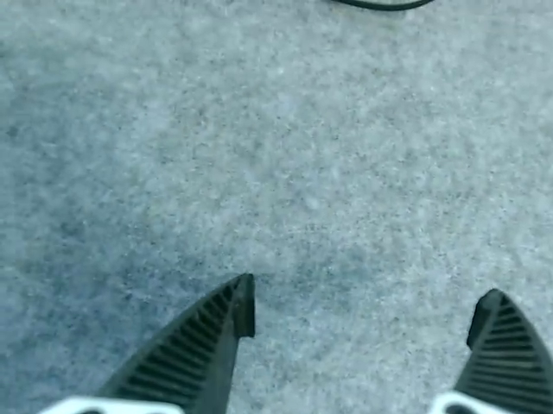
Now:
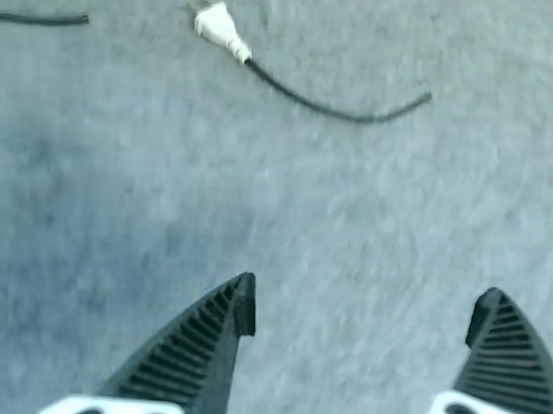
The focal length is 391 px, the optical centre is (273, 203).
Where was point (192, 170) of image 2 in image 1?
[189, 72]
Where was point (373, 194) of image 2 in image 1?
[413, 94]
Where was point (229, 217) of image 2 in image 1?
[236, 125]
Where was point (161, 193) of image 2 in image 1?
[152, 99]
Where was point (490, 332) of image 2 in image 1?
on the gripper
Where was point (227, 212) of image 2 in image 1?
[234, 119]
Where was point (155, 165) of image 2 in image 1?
[145, 67]
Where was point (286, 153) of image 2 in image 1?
[303, 50]
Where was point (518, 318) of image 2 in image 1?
on the gripper
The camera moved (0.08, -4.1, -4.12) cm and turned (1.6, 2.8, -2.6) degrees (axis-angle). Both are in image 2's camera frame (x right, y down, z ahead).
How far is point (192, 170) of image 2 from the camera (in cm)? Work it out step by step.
In image 1: (189, 72)
Lens distortion: small
With the camera's turn undone = (189, 72) rotated by (-1.6, -2.8, 2.6) degrees = (175, 79)
Shift in y = 79 - 170 = -91 px
Pixels from centre = 79 - 203 = -124 px
Depth = (focal length * move down - pixels from centre * move ahead) / shift = (391 * (-4.1) - (-124) * (-4.12)) / (-91) = (-1603.1 - 510.88) / (-91) = -2113.98 / (-91) = 23.2 cm
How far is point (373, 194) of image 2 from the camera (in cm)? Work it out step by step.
In image 1: (413, 94)
Lens distortion: small
With the camera's turn undone = (413, 94) rotated by (-1.6, -2.8, 2.6) degrees = (395, 113)
Shift in y = 113 - 194 = -81 px
Pixels from centre = 113 - 203 = -90 px
Depth = (focal length * move down - pixels from centre * move ahead) / shift = (391 * (-4.1) - (-90) * (-4.12)) / (-81) = (-1603.1 - 370.8) / (-81) = -1973.9 / (-81) = 24.4 cm
